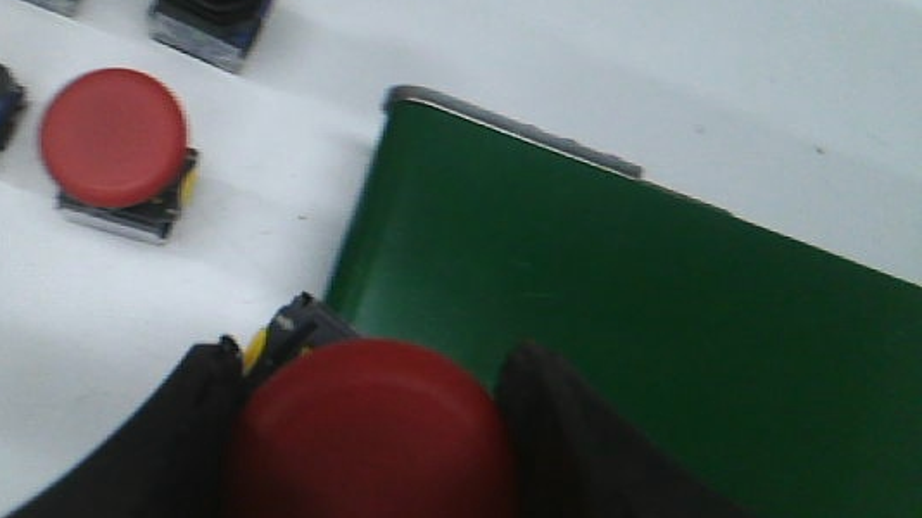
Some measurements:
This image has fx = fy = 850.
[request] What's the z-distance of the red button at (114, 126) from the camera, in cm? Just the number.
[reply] 23.0
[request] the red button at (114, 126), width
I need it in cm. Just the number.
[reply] 3.7
